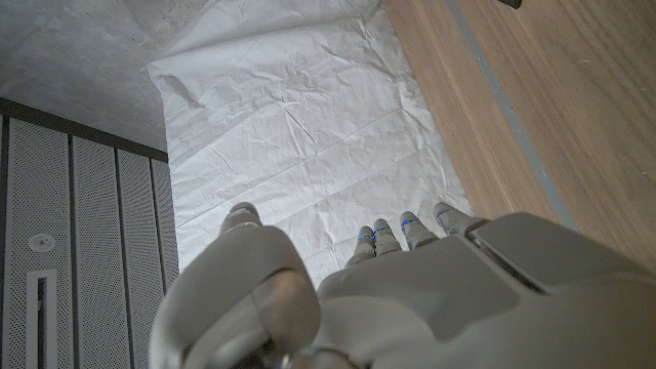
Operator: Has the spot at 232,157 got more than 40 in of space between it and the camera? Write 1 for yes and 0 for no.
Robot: 0
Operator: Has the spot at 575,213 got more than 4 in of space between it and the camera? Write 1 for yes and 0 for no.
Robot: 1
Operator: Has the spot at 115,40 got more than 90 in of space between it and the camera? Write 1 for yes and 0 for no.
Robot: 0
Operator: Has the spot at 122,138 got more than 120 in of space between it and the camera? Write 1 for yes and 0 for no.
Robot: 0
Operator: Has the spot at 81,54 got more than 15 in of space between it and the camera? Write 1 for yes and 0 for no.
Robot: 1
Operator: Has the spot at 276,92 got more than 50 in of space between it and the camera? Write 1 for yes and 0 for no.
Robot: 0
